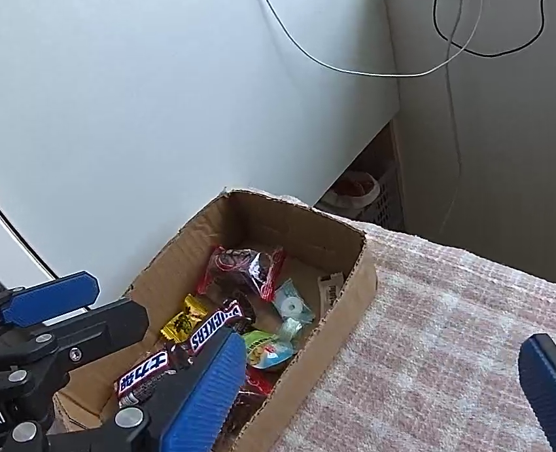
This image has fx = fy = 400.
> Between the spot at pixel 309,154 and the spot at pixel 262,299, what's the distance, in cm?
around 28.4 centimeters
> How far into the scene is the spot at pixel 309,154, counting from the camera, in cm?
around 57.2 centimeters
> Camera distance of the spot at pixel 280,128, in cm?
around 51.1 centimeters
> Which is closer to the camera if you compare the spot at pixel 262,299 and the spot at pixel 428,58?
the spot at pixel 262,299
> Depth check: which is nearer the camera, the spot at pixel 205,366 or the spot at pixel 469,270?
the spot at pixel 205,366
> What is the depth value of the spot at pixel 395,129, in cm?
around 74.9 centimeters
